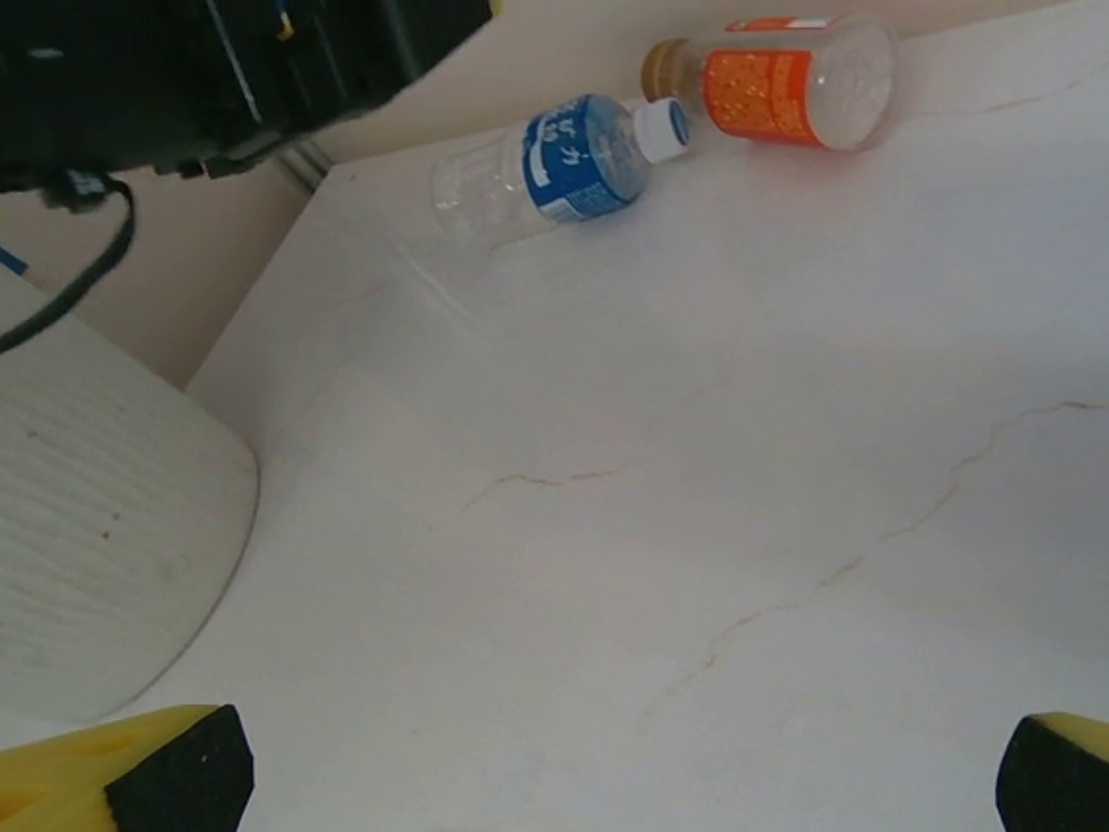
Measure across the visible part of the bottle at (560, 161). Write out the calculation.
Actual span ~ 6.2 cm
Endpoints: (544, 113), (580, 221)
Span in pixels = sqrt((580 - 544)**2 + (221 - 113)**2) = 114 px
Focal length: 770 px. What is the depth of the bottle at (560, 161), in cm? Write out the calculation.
Distance = focal length * actual span / span in pixels = 770 * 6.2 / 114 = 41.9 cm
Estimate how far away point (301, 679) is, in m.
0.40
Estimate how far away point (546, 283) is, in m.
0.47
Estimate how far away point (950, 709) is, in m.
0.24
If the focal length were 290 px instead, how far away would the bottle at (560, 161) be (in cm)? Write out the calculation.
Distance = focal length * actual span / span in pixels = 290 * 6.2 / 114 = 15.8 cm
